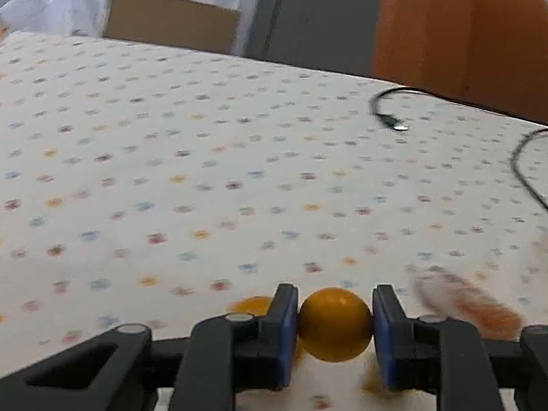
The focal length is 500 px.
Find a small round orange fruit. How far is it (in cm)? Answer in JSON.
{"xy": [333, 316], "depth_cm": 12.8}
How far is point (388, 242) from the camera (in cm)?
30.7
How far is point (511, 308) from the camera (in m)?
0.28
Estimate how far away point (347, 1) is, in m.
1.58
